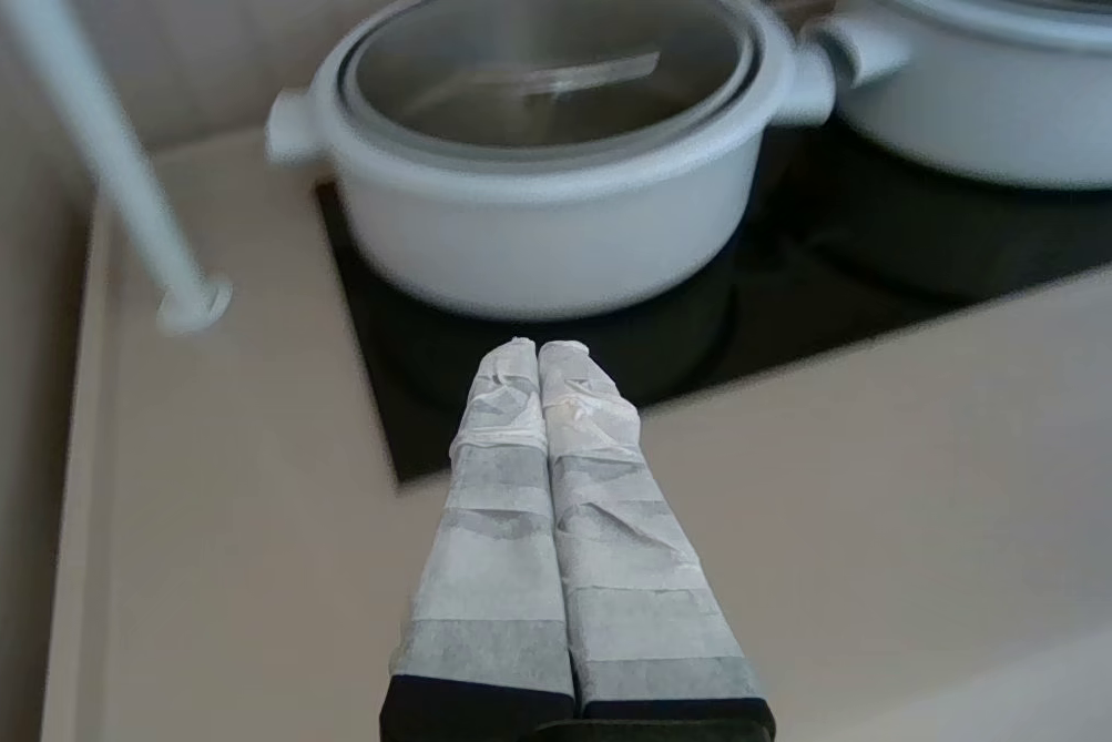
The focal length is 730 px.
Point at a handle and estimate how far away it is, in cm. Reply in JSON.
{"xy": [291, 131], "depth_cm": 52.6}
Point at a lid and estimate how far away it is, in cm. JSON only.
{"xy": [482, 79], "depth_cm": 65.8}
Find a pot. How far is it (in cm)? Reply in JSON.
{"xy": [522, 225], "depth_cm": 43.9}
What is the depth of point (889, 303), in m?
0.507
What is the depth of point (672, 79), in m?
0.585
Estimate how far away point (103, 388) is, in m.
0.489
